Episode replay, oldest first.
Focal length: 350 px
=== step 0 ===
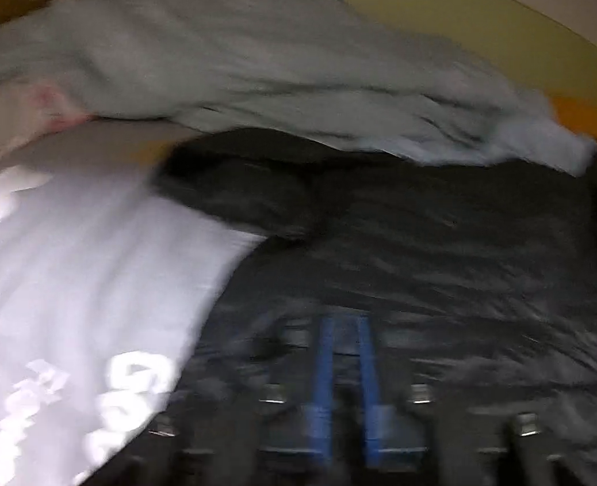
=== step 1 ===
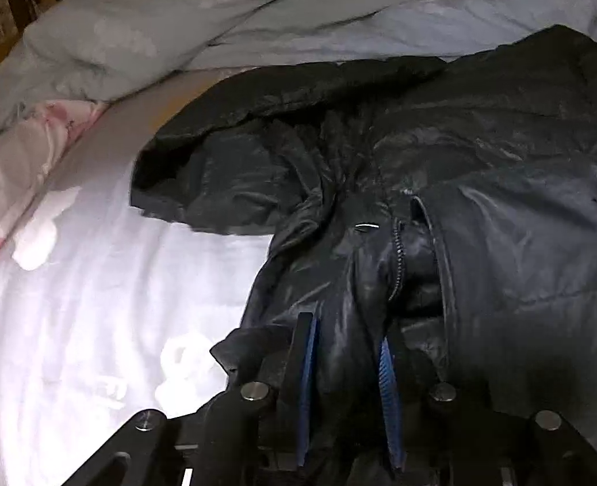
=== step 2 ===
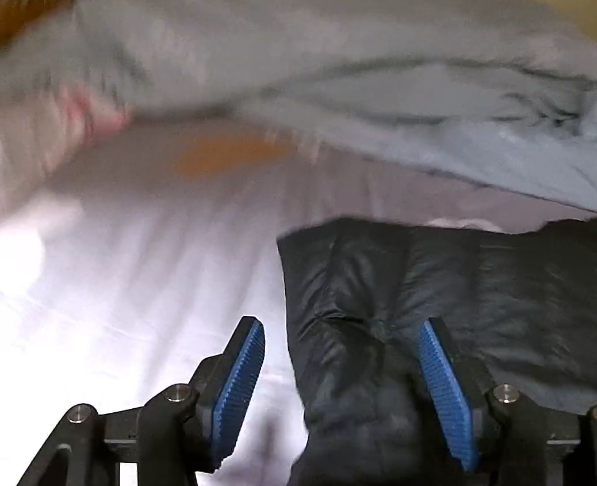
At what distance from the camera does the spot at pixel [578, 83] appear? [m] 0.481
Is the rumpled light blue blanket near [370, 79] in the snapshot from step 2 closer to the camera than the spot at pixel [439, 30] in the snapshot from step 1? No.
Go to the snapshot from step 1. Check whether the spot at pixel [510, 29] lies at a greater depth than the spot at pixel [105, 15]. No.
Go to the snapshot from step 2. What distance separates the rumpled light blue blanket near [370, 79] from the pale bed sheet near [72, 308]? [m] 0.463
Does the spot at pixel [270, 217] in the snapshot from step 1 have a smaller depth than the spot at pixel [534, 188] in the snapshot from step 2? Yes.
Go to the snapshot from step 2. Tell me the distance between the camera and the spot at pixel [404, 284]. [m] 0.204
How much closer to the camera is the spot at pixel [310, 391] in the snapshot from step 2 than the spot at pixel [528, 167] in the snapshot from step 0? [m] 0.234
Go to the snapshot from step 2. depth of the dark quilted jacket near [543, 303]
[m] 0.187
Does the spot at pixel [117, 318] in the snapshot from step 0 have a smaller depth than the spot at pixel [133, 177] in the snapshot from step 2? Yes.
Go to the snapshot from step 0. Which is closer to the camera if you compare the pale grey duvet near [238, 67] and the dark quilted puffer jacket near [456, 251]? dark quilted puffer jacket
